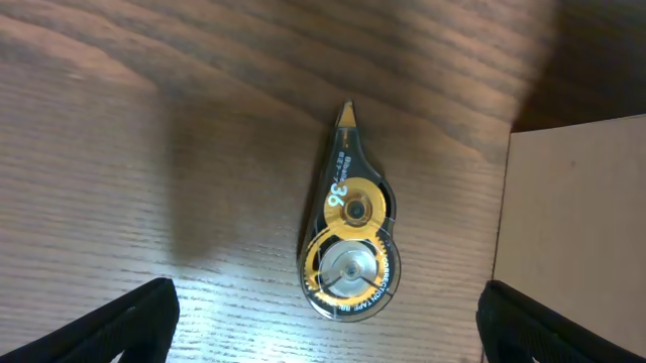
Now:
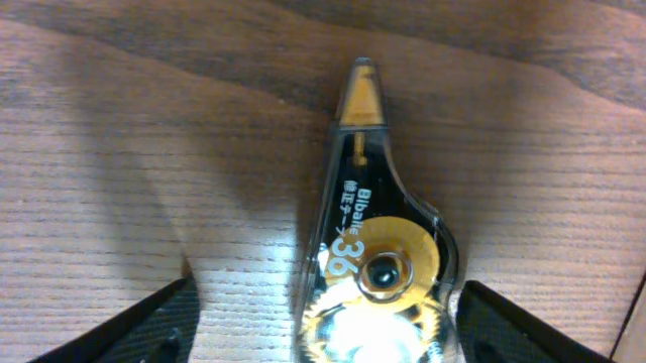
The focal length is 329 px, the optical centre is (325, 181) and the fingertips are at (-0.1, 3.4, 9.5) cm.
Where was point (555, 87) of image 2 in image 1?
[435, 132]
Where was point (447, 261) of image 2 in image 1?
[390, 206]
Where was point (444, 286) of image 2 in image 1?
[390, 221]
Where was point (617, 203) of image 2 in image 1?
[473, 200]
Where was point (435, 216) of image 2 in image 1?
[382, 179]
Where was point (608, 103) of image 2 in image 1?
[460, 144]
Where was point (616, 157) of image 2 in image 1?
[468, 173]
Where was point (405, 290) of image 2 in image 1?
[368, 222]
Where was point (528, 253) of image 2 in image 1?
[431, 226]
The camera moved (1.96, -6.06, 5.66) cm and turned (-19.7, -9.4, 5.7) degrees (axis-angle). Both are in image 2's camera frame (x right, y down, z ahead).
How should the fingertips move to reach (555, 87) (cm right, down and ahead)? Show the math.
In image 1: (435, 132)
Lens distortion: small
Corrected for the turn = (435, 132) rotated by (19.7, 9.4, -5.7) degrees = (506, -22)
Parallax in y = -22 - 87 = -109 px
Pixels from centre = -22 - 181 = -203 px
Depth = (focal length · move down - pixels from centre · move ahead) / parallax = (329 · (-6.06) - (-203) · 5.66) / (-109) = (-1993.74 - (-1148.98)) / (-109) = -844.76 / (-109) = 7.8 cm
Right of the camera = (x - centre x) · depth / focal length = (555 - 325) · 7.8 / 329 = 5.5 cm
Down from the camera = (y - centre y) · depth / focal length = (87 - 181) · 7.8 / 329 = -2.2 cm
Offset = (right, down, depth) - fingertips = (5.5, -2.2, 7.8) - (-0.1, 3.4, 9.5) = (5.6, -5.6, -1.7) cm
Would closing now pinch that exact spot? no
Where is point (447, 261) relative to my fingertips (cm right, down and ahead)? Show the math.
In image 1: (390, 206)
Lens distortion: small
Corrected for the turn = (390, 206) rotated by (19.7, 9.4, -5.7) degrees = (449, 79)
Parallax in y = 79 - 261 = -182 px
Pixels from centre = 79 - 181 = -102 px
Depth = (focal length · move down - pixels from centre · move ahead) / parallax = (329 · (-6.06) - (-102) · 5.66) / (-182) = (-1993.74 - (-577.32)) / (-182) = -1416.42 / (-182) = 7.8 cm
Right of the camera = (x - centre x) · depth / focal length = (447 - 325) · 7.8 / 329 = 2.9 cm
Down from the camera = (y - centre y) · depth / focal length = (261 - 181) · 7.8 / 329 = 1.9 cm
Offset = (right, down, depth) - fingertips = (2.9, 1.9, 7.8) - (-0.1, 3.4, 9.5) = (3.0, -1.5, -1.7) cm
Would closing now pinch that exact spot? no
